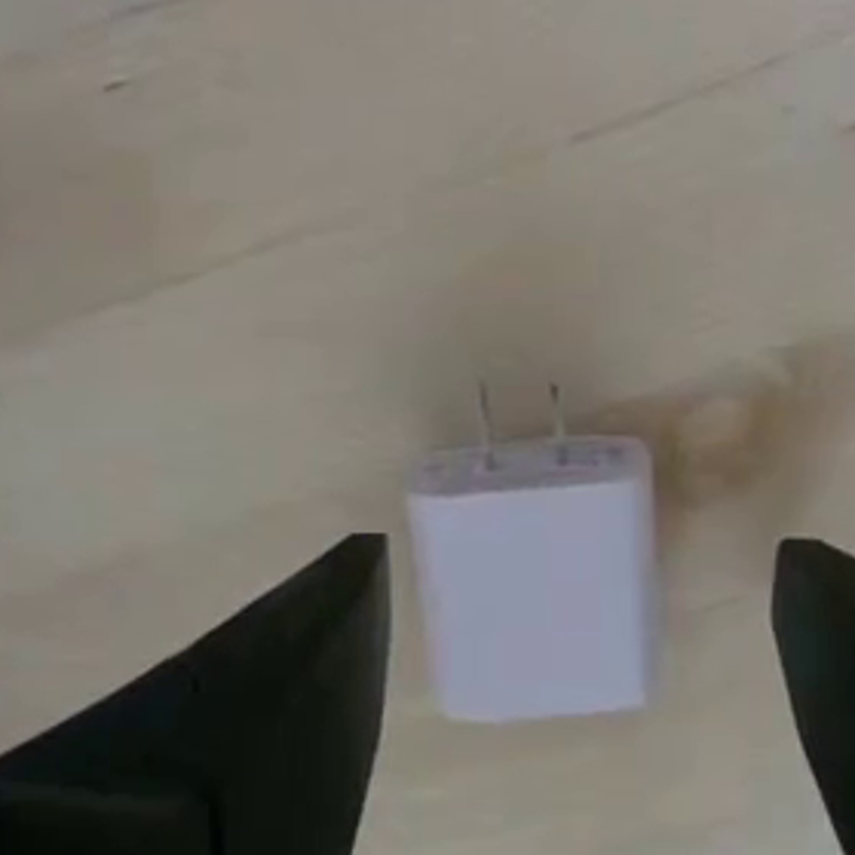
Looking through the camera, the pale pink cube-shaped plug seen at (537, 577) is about 0.166 metres away.
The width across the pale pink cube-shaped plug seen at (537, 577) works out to 0.041 metres.
